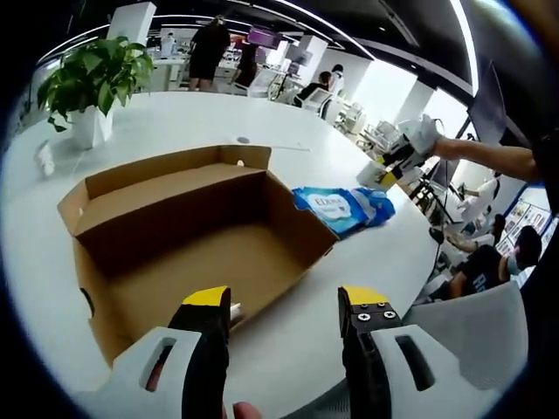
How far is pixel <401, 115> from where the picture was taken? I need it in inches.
146.9in.
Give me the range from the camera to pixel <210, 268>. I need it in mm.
229mm.
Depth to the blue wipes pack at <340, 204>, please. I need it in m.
0.400m.
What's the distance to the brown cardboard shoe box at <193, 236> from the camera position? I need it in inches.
9.9in.
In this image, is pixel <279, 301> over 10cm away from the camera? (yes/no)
Yes.
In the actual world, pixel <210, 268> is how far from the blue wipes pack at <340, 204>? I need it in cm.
29.7cm.
